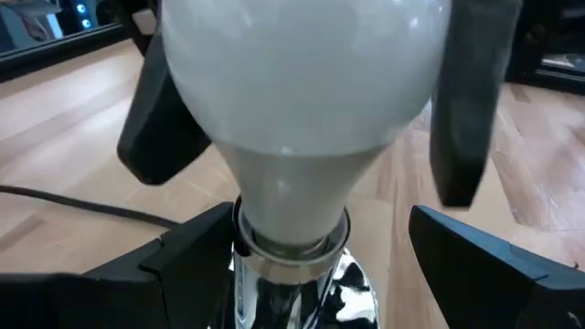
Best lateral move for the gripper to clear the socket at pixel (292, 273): right.
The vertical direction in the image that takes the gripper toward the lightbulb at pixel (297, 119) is up.
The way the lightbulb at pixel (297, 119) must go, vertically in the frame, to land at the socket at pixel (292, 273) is down.
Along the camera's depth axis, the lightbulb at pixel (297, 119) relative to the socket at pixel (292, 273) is closer.
